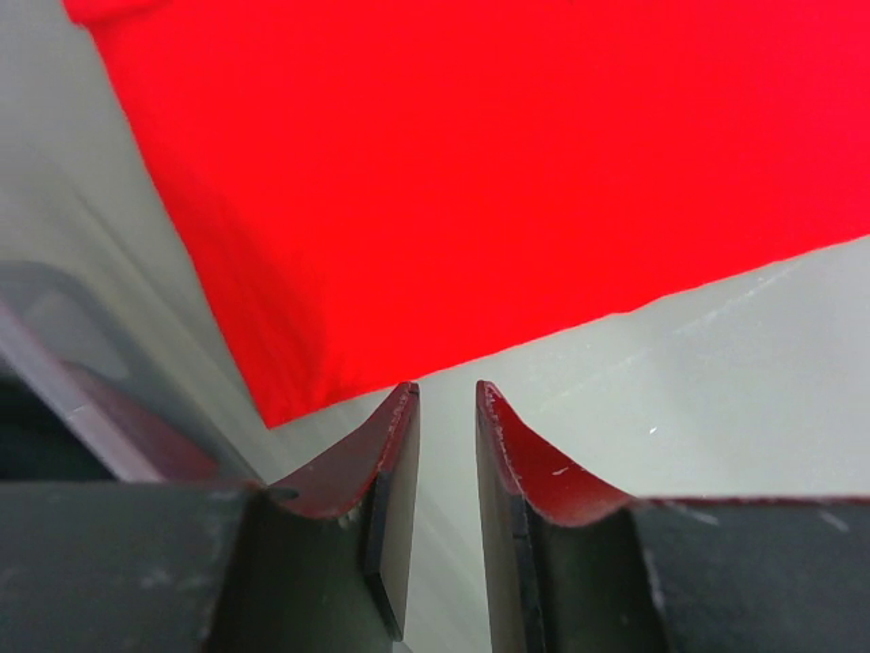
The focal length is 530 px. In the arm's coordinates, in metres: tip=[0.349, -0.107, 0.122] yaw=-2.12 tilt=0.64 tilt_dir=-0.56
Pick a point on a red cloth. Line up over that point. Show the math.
Red cloth: pixel (409, 189)
Where the gripper would land: (446, 316)
Offset right in the image ≈ -0.016 m
Offset up in the image ≈ 0.058 m
Image right, in the arm's axes = (cos(yaw), sin(yaw)) = (cos(-2.12), sin(-2.12)) = (-0.522, -0.853)
Image up, in the arm's axes = (-sin(yaw), cos(yaw)) = (0.853, -0.522)
Move = offset right × image right + offset up × image up = -0.016 × (-0.522, -0.853) + 0.058 × (0.853, -0.522) = (0.058, -0.017) m
New position = tip + move = (0.349, -0.107) + (0.058, -0.017) = (0.407, -0.124) m
Length of the move = √(0.058² + (-0.017)²) = 0.060 m
Lined up before the move (within 0.02 m)? 0.060 ≥ 0.02, so no
